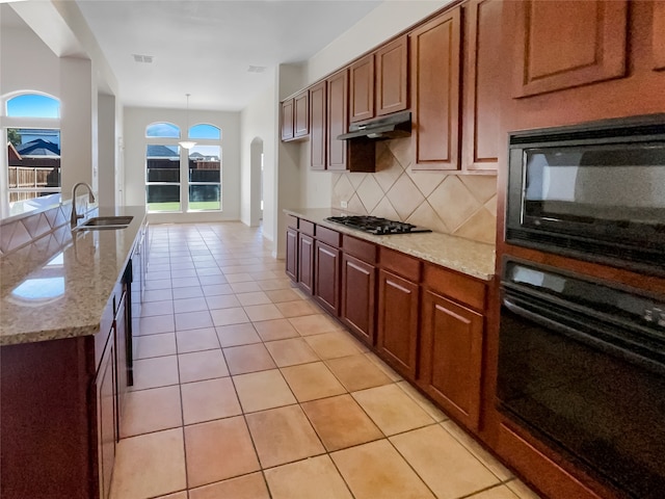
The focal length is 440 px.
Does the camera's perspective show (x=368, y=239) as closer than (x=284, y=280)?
Yes

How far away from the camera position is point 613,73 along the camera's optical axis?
1375mm

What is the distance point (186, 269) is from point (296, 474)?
4.47 m

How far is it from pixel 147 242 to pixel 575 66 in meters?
5.53

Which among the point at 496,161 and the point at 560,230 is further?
the point at 496,161

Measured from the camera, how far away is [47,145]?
6.53 meters

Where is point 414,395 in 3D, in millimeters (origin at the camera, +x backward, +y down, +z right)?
(-2668, 878, 491)

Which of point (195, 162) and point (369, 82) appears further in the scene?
point (195, 162)

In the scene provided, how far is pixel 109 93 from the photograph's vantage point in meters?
6.92

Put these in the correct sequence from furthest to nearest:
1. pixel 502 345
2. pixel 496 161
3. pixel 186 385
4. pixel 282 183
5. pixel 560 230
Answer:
pixel 282 183 > pixel 186 385 > pixel 496 161 > pixel 502 345 > pixel 560 230

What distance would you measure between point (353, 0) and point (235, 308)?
3.10 meters

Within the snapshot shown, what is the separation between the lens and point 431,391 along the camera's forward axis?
2.44m

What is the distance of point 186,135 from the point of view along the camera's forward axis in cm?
1105

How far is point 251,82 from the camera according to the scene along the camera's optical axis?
7.71 metres

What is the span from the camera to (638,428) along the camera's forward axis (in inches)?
53.2

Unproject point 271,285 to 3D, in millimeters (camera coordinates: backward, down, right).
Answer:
(-5188, 419, -711)

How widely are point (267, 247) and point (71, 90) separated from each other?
3784 millimetres

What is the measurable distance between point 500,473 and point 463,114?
1.86 m

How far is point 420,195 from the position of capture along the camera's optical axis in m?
3.52

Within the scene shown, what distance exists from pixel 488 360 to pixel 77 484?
1618 millimetres

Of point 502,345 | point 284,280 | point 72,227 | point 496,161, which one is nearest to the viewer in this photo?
point 502,345

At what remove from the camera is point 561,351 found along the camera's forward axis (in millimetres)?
1595

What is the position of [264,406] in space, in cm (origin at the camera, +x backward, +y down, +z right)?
(-252, 89, -39)
